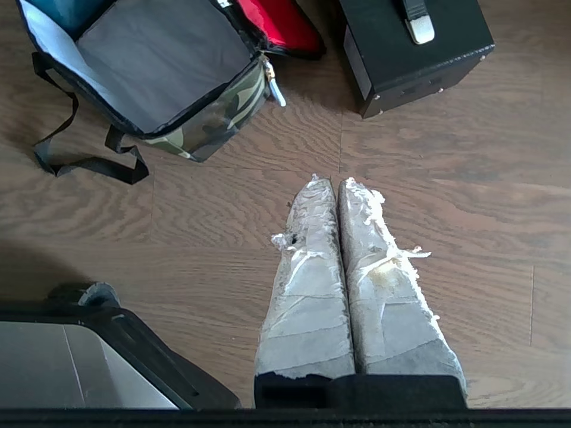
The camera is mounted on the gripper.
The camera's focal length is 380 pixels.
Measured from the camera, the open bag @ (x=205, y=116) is 48.9 cm away.
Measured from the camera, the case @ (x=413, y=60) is 47.2 cm away.
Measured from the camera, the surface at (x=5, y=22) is 66.5 cm away.
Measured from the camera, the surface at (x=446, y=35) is 46.8 cm away.
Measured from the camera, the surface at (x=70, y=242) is 63.9 cm away.
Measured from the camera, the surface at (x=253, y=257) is 61.9 cm away.
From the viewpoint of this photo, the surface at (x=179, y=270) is 62.5 cm away.
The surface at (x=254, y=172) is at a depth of 62.4 cm.
